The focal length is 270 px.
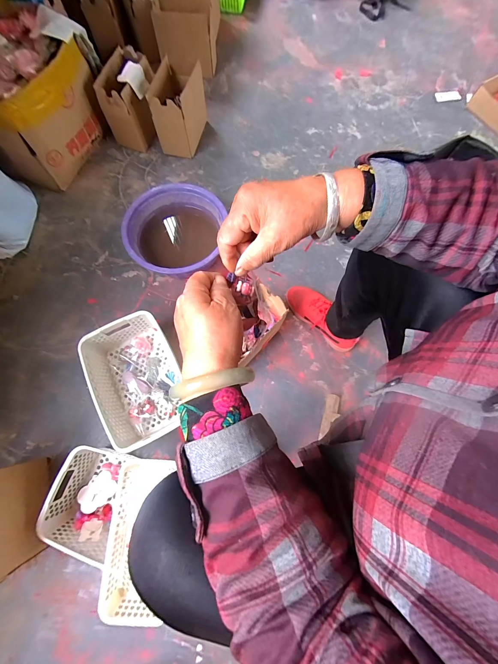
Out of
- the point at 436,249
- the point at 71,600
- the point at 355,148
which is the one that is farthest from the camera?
the point at 355,148

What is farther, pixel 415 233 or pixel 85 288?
pixel 85 288

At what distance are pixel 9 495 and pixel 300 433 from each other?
0.647 m

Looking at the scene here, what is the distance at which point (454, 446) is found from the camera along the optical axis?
0.167 meters

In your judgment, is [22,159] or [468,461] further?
[22,159]

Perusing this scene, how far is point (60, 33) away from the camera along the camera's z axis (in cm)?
76.8

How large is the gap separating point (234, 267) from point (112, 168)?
3.237 feet

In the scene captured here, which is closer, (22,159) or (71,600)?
(71,600)

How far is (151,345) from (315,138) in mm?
973

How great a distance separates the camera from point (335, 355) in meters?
0.763

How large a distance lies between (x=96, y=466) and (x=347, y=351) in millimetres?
729

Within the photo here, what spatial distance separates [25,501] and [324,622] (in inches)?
27.17

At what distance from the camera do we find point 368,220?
0.247m

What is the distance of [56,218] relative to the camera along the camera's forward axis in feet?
2.932

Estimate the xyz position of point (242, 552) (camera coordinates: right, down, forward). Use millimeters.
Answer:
(-4, 152, 184)

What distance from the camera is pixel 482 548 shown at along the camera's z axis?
4.97 inches

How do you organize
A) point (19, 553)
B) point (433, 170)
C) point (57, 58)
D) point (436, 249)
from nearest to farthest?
point (433, 170), point (436, 249), point (19, 553), point (57, 58)

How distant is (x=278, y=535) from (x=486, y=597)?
0.115 meters

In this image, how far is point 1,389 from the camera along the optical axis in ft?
2.382

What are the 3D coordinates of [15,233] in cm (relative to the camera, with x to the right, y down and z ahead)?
(-72.8, -30.8, 83.5)

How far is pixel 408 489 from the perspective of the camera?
176 millimetres

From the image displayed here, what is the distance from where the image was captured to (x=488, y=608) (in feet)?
0.405

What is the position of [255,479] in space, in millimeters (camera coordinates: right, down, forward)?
(5, 108, 196)
